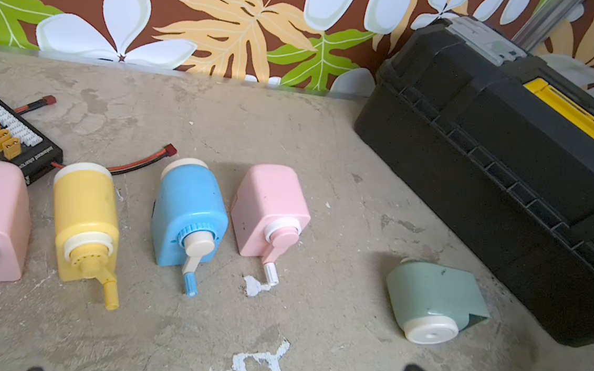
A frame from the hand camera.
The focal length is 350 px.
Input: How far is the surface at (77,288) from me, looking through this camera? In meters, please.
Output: about 0.277 m
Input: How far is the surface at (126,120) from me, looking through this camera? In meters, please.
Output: about 0.417 m
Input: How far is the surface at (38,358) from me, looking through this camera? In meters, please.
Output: about 0.236 m
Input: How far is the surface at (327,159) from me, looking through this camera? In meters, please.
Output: about 0.548 m
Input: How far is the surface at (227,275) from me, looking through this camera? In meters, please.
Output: about 0.354 m
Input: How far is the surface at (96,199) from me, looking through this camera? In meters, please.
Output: about 0.246 m
